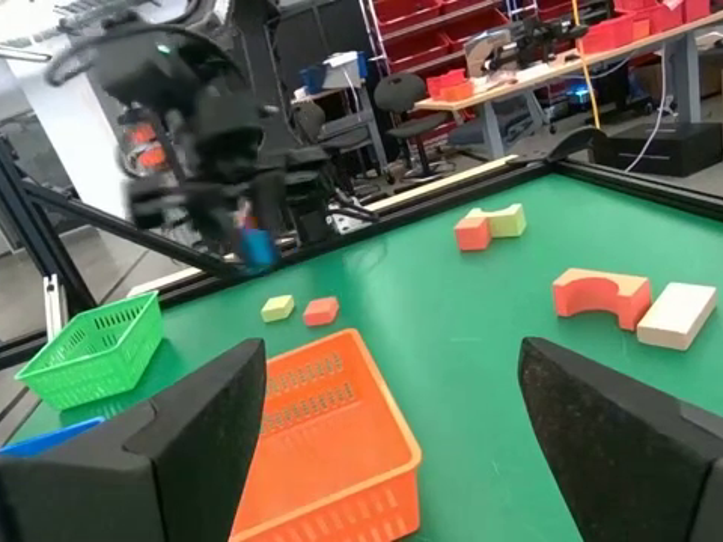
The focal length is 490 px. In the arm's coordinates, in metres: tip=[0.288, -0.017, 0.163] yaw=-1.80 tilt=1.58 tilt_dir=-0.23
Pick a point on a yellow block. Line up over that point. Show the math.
Yellow block: pixel (277, 307)
Spot straight below the gripper: below the image
Offset right in the image ≈ -0.133 m
Offset up in the image ≈ 0.399 m
Image right, in the arm's axes = (cos(yaw), sin(yaw)) = (cos(-1.80), sin(-1.80)) = (-0.227, -0.974)
Image up, in the arm's axes = (-sin(yaw), cos(yaw)) = (0.974, -0.227)
Move = offset right · image right + offset up · image up = -0.133 · (-0.227, -0.974) + 0.399 · (0.974, -0.227) = (0.419, 0.039) m
New position = tip + move = (0.288, -0.017) + (0.419, 0.039) = (0.707, 0.022) m
Distance to move = √(0.419² + 0.039²) = 0.421 m
Already lined up (within 0.02 m)? 0.421 ≥ 0.02, so no
